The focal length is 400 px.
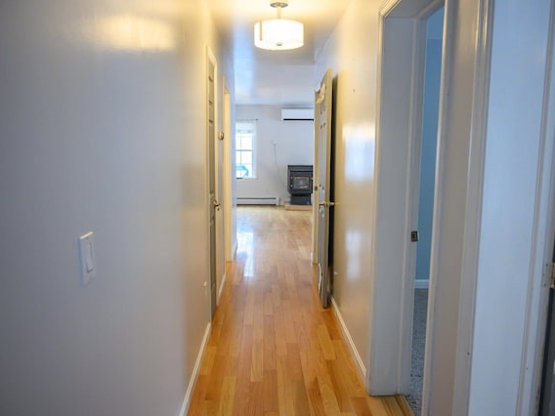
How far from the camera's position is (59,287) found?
805 mm

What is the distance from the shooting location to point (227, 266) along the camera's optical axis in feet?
16.3

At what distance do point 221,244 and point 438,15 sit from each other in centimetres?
279

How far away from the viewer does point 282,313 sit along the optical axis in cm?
351

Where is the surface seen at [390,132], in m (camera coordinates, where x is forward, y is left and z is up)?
(2.11, -0.59, 0.39)

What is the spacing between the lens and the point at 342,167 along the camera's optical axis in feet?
10.5

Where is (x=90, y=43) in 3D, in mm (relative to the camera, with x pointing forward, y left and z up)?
(962, 445, 391)

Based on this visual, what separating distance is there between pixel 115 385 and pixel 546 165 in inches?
54.4

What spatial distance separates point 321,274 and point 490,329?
2.42 m

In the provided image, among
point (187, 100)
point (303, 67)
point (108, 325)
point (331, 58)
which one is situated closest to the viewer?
point (108, 325)

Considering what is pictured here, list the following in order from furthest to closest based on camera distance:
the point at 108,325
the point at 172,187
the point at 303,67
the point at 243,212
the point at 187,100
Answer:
the point at 243,212 > the point at 303,67 > the point at 187,100 > the point at 172,187 > the point at 108,325

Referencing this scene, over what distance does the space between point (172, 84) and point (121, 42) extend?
0.70 meters

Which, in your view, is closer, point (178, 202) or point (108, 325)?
point (108, 325)

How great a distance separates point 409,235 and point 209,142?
1697 millimetres

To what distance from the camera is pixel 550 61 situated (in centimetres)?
113

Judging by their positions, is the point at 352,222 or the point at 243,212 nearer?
the point at 352,222

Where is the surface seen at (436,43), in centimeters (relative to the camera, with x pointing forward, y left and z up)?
(380, -149, 154)

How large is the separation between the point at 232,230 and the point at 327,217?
1.92 metres

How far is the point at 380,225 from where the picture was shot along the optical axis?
217 centimetres

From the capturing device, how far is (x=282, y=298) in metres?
3.89

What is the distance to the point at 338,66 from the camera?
10.8 ft

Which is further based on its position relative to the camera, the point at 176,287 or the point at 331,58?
the point at 331,58

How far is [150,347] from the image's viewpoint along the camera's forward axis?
1.52m
